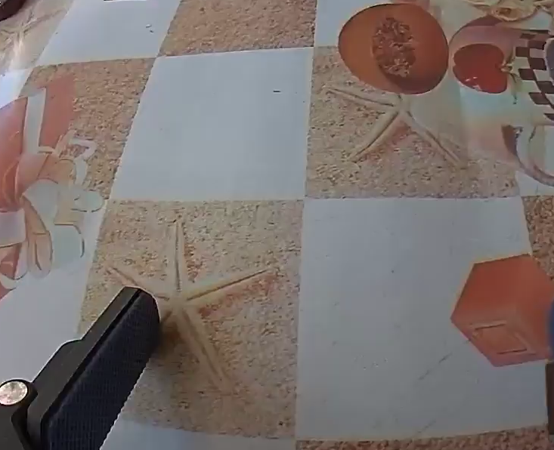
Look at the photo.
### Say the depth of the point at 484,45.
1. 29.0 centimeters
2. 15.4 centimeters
2

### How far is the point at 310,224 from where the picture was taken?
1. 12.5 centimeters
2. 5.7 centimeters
1

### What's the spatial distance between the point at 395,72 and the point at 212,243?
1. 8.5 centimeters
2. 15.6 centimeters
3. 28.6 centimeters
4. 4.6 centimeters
1

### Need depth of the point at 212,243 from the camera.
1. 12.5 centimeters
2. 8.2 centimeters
1

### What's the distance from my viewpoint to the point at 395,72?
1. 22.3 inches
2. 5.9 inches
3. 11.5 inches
2

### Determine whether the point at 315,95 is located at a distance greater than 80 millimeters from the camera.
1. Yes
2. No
1

